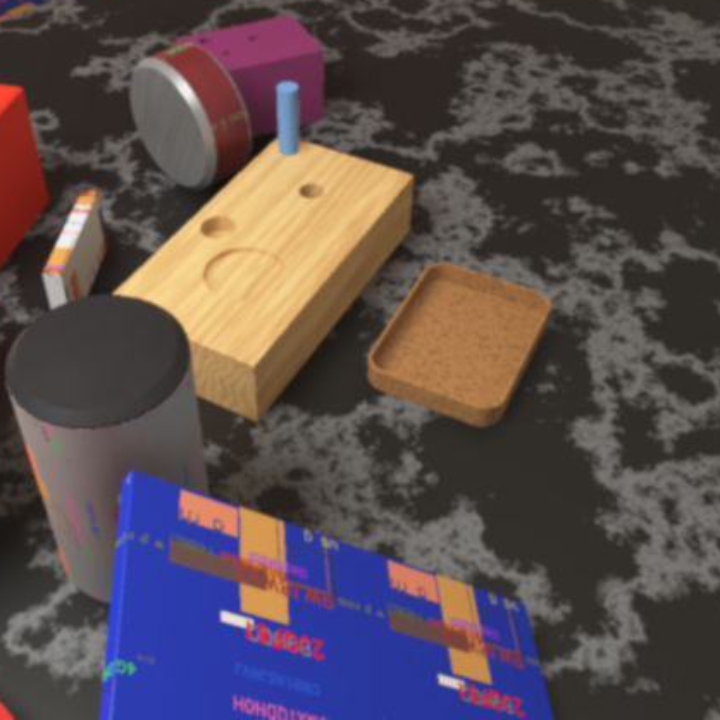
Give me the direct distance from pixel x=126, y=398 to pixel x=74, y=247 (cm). 21
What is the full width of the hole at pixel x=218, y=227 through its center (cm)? 2
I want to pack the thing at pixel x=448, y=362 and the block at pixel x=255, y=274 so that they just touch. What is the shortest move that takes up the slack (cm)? 3
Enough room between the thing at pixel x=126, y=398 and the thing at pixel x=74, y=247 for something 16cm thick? No
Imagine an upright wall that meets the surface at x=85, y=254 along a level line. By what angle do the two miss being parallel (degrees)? 0
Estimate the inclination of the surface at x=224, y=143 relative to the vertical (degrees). 5
